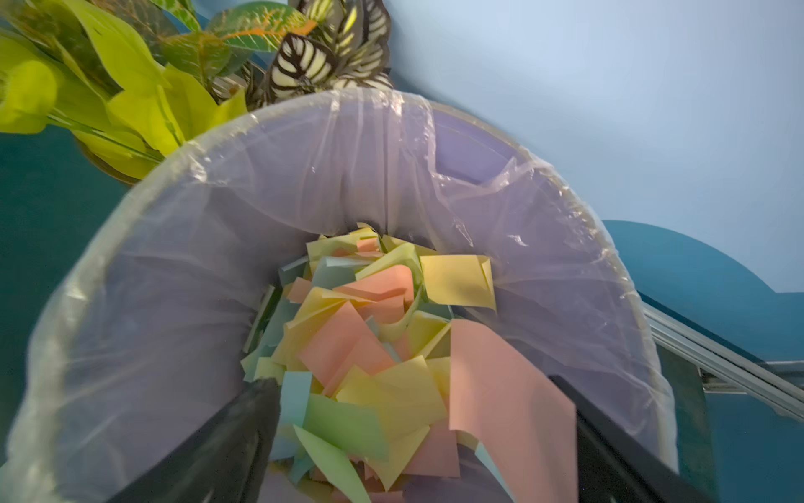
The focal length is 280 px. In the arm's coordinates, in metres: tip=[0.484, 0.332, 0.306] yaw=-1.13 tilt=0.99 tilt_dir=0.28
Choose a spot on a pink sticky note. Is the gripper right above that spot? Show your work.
Pink sticky note: at (336, 338)
Going straight down, the gripper lands at: (363, 404)
Offset right in the picture ≈ -0.023 m
Offset up in the picture ≈ 0.041 m
Picture right, in the arm's axes = (cos(yaw), sin(yaw)) = (cos(-1.13), sin(-1.13)) = (0.427, -0.904)
Picture up, in the arm's axes = (-sin(yaw), cos(yaw)) = (0.904, 0.427)
Move = offset right × picture right + offset up × picture up = -0.023 × (0.427, -0.904) + 0.041 × (0.904, 0.427) = (0.027, 0.038) m
Target = tip + move = (0.484, 0.332) + (0.027, 0.038) = (0.511, 0.370) m
Length of the move = √(0.027² + 0.038²) = 0.047 m
Lined up (within 0.02 m)? 0.047 ≥ 0.02, so no
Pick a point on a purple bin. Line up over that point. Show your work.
Purple bin: at (328, 161)
Going straight down, the gripper lands at: (363, 404)
Offset right in the picture ≈ -0.041 m
Offset up in the picture ≈ 0.127 m
Picture right, in the arm's axes = (cos(yaw), sin(yaw)) = (cos(-1.13), sin(-1.13)) = (0.427, -0.904)
Picture up, in the arm's axes = (-sin(yaw), cos(yaw)) = (0.904, 0.427)
Move = offset right × picture right + offset up × picture up = -0.041 × (0.427, -0.904) + 0.127 × (0.904, 0.427) = (0.097, 0.091) m
Target = tip + move = (0.484, 0.332) + (0.097, 0.091) = (0.581, 0.423) m
Length of the move = √(0.097² + 0.091²) = 0.133 m
Lined up already (within 0.02 m)? 0.133 ≥ 0.02, so no
